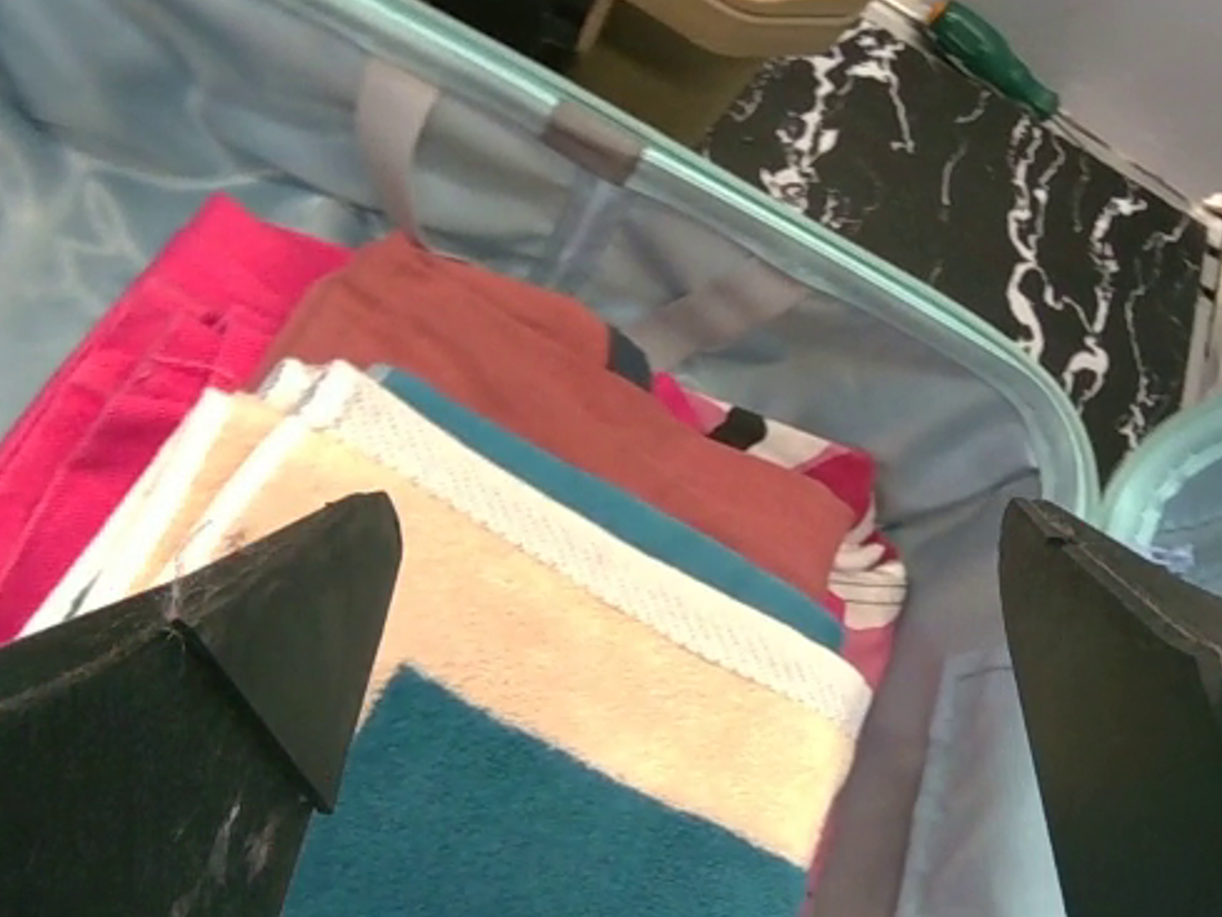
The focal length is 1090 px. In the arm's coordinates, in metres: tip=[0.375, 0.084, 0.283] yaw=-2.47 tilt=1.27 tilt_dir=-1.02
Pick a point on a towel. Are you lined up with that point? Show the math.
Towel: at (536, 685)
Spot straight below the gripper: (520, 642)
Gap right in the image: about 0.004 m
Gap up in the image: about -0.010 m
Image right, in the arm's axes = (cos(yaw), sin(yaw)) = (cos(-2.47), sin(-2.47)) = (-0.783, -0.622)
Image up, in the arm's axes = (-sin(yaw), cos(yaw)) = (0.622, -0.783)
Move = gap right * image right + gap up * image up = 0.004 * (-0.783, -0.622) + (-0.010) * (0.622, -0.783) = (-0.009, 0.005) m
Target = tip + move = (0.375, 0.084) + (-0.009, 0.005) = (0.366, 0.089) m
Length of the move = sqrt((-0.009)^2 + 0.005^2) = 0.010 m
Lined up (within 0.02 m)? 0.010 < 0.02, so yes
